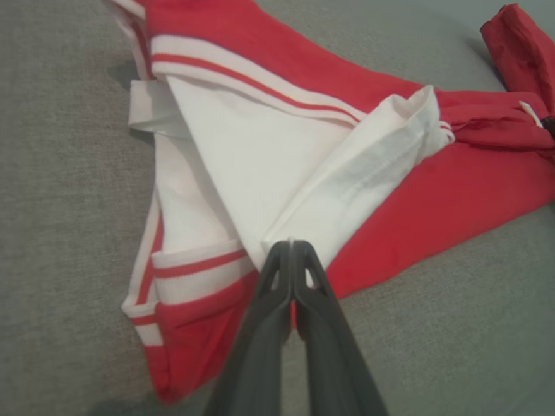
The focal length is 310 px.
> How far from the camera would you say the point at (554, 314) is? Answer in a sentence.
The point at (554, 314) appears at a camera distance of 23.2 cm.
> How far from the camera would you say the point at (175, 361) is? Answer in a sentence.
The point at (175, 361) appears at a camera distance of 10.9 cm.
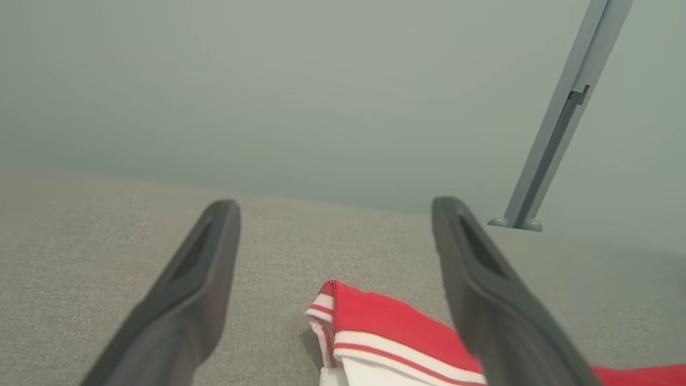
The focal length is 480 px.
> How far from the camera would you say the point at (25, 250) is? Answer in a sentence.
The point at (25, 250) appears at a camera distance of 33.4 cm.
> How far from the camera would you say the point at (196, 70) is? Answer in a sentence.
The point at (196, 70) appears at a camera distance of 71.3 cm.
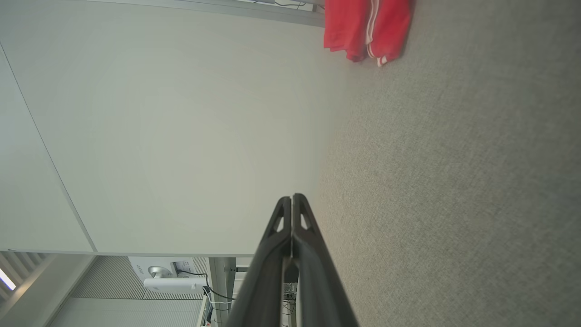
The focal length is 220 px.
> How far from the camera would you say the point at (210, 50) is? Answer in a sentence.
The point at (210, 50) appears at a camera distance of 65.7 cm.
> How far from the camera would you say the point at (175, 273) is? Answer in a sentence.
The point at (175, 273) appears at a camera distance of 134.8 cm.
